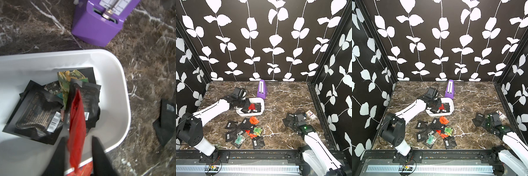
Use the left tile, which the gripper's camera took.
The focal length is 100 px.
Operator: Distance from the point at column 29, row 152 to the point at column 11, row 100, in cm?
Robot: 9.3 cm
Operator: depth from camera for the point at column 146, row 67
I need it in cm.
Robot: 32.6 cm
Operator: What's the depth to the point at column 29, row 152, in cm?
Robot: 17.1 cm
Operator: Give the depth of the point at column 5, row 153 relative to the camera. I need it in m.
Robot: 0.148 m
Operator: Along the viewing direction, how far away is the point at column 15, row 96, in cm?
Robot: 16.4 cm
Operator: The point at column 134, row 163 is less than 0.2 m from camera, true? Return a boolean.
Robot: false
